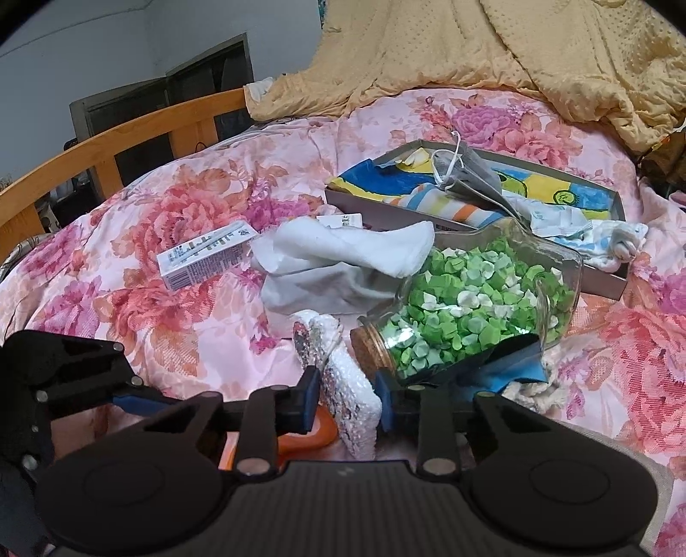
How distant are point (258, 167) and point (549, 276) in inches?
15.86

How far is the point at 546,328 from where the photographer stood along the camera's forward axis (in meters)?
0.17

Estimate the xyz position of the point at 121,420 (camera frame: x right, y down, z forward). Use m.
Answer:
(-0.157, 0.086, 0.168)

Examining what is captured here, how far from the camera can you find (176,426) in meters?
0.07

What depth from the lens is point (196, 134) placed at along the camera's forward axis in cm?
58.6

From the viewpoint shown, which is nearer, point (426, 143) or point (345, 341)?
point (345, 341)

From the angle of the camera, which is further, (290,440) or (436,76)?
(436,76)

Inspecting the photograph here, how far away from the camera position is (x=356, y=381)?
0.418 ft

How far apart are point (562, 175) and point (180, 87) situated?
2.29 m

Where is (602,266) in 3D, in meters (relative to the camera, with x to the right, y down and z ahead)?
(0.205, -0.025, 0.194)

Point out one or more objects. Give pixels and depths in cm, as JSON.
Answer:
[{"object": "small carton", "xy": [206, 257], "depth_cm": 29.0}, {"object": "shallow grey tray", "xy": [600, 283], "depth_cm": 20.2}, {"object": "white sock", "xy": [343, 253], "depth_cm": 20.1}, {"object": "grey face mask", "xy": [467, 176], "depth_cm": 26.5}]

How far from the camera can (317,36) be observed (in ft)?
3.24

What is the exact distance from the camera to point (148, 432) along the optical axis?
6.0 centimetres

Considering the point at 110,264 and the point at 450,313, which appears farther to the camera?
the point at 110,264

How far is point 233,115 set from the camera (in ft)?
2.18

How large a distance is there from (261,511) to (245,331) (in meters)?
0.21

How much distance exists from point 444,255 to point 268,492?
20.7 centimetres

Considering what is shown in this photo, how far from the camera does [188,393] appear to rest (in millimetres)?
194
